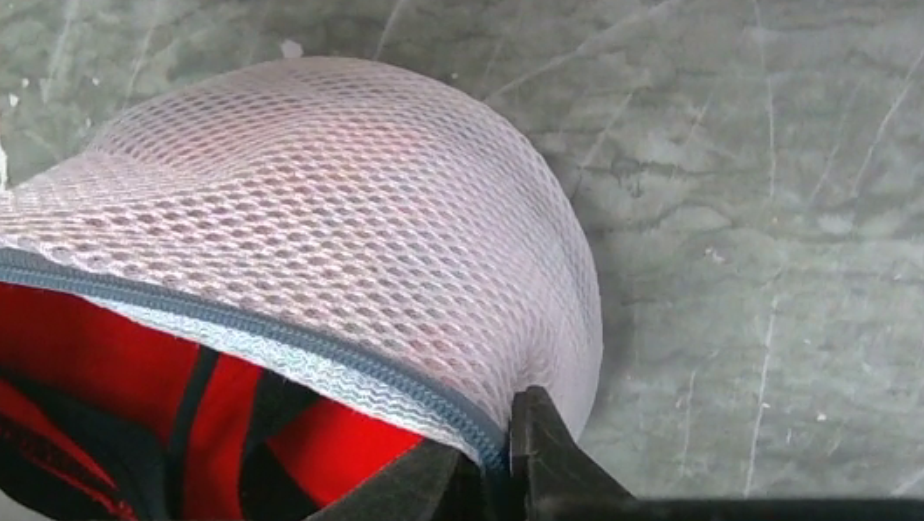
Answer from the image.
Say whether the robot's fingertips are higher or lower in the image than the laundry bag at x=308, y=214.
lower
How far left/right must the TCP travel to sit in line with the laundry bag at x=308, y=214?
left: 3.7 cm
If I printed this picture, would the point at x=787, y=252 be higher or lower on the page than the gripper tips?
higher
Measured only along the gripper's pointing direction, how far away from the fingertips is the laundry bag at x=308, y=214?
2.2 cm
